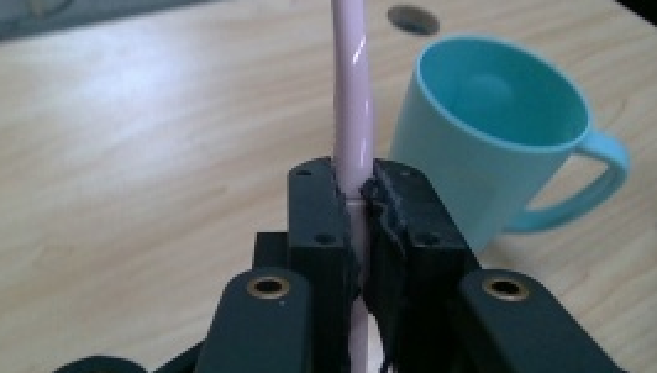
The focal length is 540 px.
Depth reading at point column 591, row 277, in meters? No need to be exact. -> About 0.33 metres
What's the range from the camera to point column 539, row 344, in meters? No need to be exact. -> About 0.06 metres
Between point column 643, row 287 and point column 443, row 156, which is further from where the shot was taken? -> Point column 643, row 287
Given 0.4 metres, is point column 169, row 356 nearer the camera than that? Yes or no? -> Yes
